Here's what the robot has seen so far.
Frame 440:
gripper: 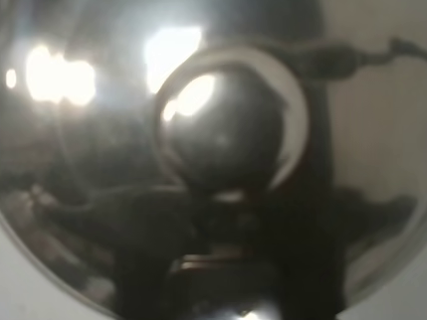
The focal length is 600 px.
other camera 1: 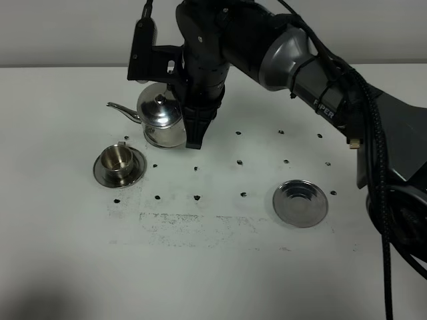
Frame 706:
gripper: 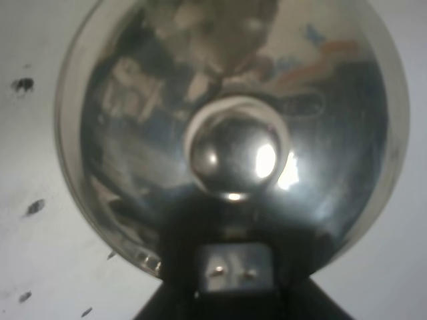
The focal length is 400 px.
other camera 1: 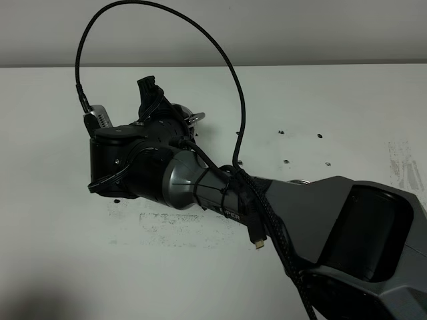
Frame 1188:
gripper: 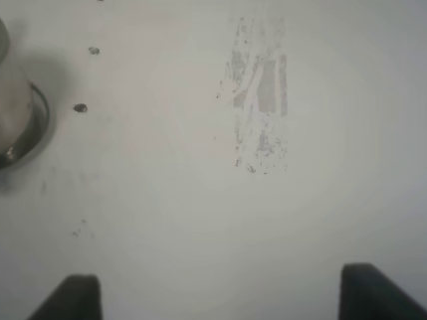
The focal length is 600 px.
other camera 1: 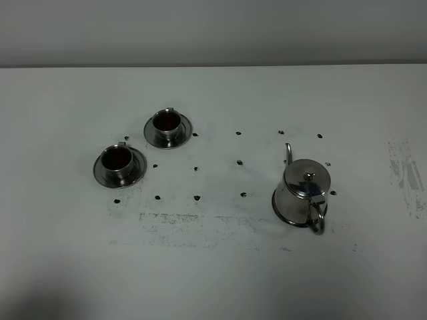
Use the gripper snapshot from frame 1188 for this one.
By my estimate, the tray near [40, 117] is 17.4 inches from the camera.
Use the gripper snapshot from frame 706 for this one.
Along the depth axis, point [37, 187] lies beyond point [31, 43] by 2.2 inches.
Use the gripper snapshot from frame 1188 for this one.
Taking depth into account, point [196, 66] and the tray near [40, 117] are 5.2 inches apart.
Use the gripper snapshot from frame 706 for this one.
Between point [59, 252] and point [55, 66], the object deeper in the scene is point [59, 252].
